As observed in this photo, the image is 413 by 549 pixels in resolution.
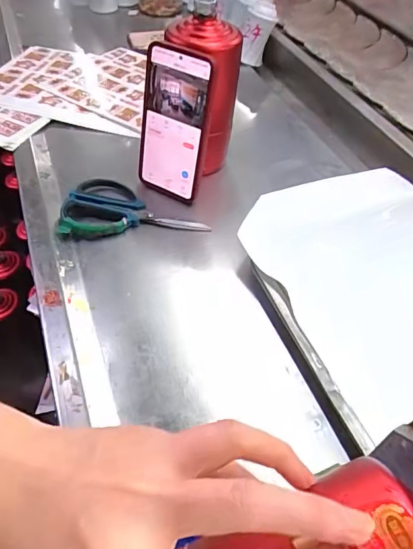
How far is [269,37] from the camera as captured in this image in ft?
2.601

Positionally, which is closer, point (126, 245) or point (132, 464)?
point (132, 464)

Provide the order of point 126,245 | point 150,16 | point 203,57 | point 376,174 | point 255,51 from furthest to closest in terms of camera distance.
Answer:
point 150,16, point 255,51, point 376,174, point 126,245, point 203,57

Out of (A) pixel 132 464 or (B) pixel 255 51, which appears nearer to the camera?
(A) pixel 132 464

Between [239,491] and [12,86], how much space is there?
69.0 cm

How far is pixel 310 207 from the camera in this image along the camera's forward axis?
503 millimetres

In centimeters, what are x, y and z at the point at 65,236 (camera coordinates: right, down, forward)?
(-15.2, -4.1, 48.2)

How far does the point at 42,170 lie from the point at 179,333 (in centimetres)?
29.6

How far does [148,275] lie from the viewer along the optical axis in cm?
46.1

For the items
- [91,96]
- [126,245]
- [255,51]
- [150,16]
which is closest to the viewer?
[126,245]

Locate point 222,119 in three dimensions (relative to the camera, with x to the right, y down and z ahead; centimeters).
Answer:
(1.8, -18.4, 51.5)

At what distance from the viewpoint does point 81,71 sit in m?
0.715

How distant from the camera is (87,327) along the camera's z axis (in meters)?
0.414

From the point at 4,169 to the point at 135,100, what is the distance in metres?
0.731

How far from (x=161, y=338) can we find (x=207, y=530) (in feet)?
0.765

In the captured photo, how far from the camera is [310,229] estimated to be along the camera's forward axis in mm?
500

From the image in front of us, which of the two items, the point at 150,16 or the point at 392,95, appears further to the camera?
the point at 150,16

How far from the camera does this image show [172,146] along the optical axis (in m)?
0.501

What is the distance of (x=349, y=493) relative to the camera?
0.214m

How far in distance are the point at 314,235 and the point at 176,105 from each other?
0.692ft

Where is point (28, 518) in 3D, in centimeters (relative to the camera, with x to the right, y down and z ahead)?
(-7.6, 10.3, 20.0)

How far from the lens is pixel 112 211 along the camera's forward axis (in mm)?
504
